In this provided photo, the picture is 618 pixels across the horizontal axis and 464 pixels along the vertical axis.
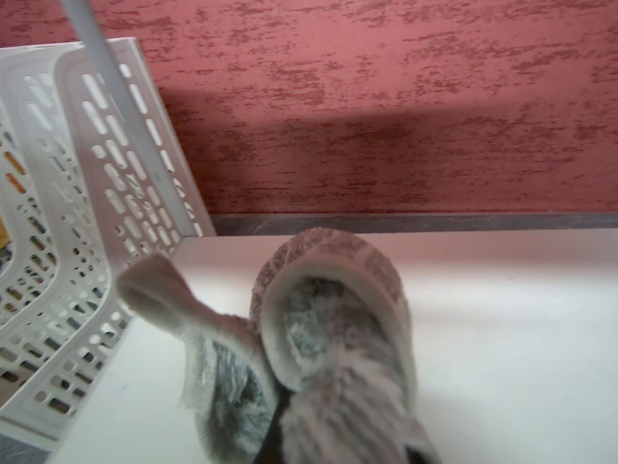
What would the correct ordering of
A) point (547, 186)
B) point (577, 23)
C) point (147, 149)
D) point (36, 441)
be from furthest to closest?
point (547, 186)
point (577, 23)
point (36, 441)
point (147, 149)

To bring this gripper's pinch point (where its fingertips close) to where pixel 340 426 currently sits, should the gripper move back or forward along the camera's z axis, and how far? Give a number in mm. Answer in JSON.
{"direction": "back", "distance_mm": 39}

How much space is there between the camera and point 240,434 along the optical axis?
8.8 cm

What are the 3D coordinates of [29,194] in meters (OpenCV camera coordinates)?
(-0.332, -0.041, 0.309)

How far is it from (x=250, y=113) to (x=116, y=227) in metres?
0.239

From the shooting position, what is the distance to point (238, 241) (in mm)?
177

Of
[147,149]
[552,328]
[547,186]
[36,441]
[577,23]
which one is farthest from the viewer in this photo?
[547,186]

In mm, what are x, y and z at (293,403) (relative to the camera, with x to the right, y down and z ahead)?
(-4, 40, 66)

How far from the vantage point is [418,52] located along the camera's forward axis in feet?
1.062

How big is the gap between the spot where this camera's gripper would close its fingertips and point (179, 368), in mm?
65

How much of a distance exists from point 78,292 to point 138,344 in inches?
10.06

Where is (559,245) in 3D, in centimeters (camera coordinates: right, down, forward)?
(14.5, 0.7, 15.0)

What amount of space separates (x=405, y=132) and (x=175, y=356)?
391 millimetres

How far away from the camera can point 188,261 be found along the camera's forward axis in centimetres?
16.8

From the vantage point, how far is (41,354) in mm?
287

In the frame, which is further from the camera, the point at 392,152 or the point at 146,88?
the point at 392,152

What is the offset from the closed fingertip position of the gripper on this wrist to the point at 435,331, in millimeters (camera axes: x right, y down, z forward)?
(57, -6, 24)

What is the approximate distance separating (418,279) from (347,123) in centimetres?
30.7

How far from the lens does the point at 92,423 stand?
0.107 meters

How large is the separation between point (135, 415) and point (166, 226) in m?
0.236

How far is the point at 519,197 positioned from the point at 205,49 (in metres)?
0.535

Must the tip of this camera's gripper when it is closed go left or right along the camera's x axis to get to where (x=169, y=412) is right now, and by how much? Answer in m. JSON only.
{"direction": "left", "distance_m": 0.058}

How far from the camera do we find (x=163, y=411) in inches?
4.23

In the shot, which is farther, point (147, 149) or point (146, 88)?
point (146, 88)

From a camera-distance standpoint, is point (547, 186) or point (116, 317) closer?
point (116, 317)

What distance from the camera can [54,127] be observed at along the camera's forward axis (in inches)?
10.22

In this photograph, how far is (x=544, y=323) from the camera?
118 millimetres
